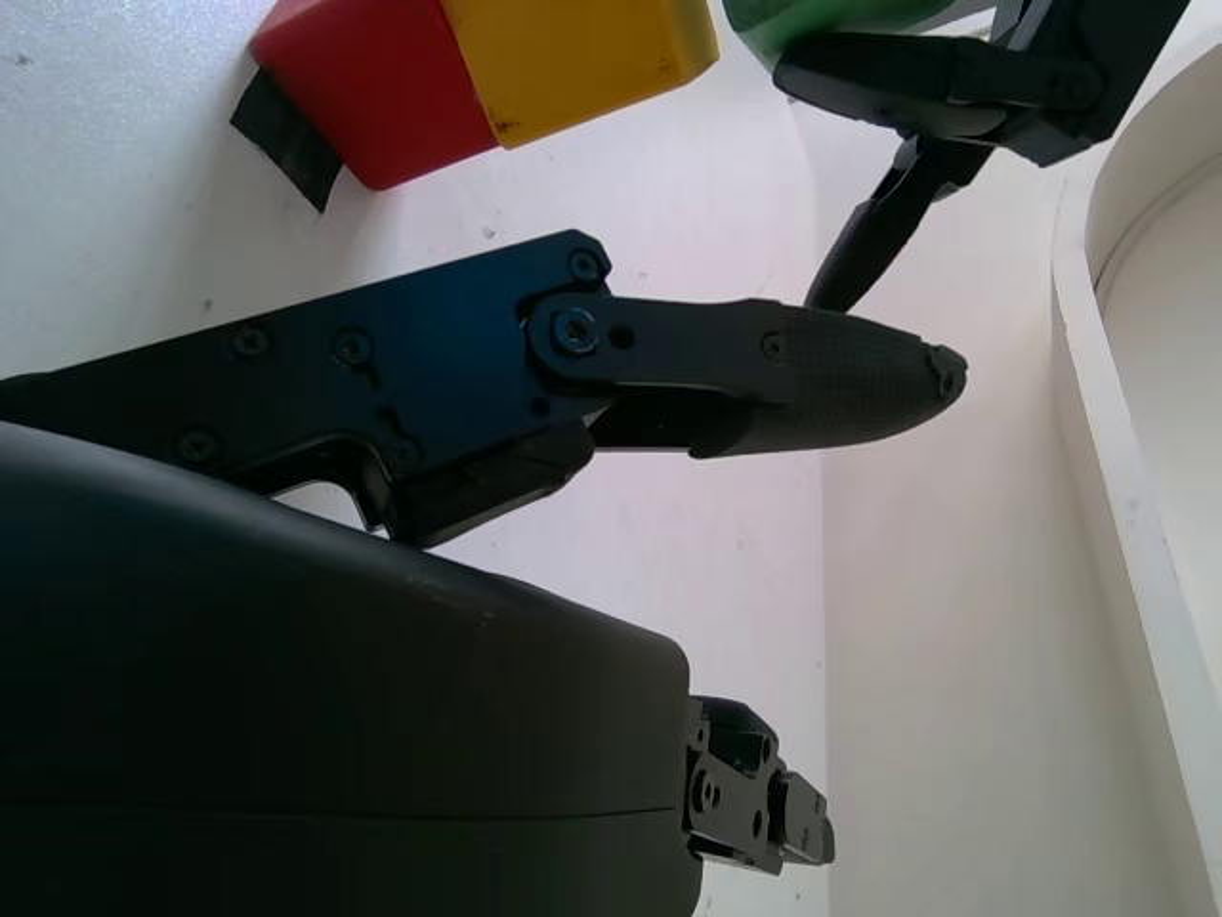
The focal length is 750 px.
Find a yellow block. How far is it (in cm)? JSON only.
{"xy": [554, 65], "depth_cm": 17.7}
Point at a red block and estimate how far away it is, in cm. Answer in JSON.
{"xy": [375, 75], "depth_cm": 18.4}
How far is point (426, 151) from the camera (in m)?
0.202
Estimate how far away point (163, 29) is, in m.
0.163
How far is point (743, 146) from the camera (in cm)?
61.0
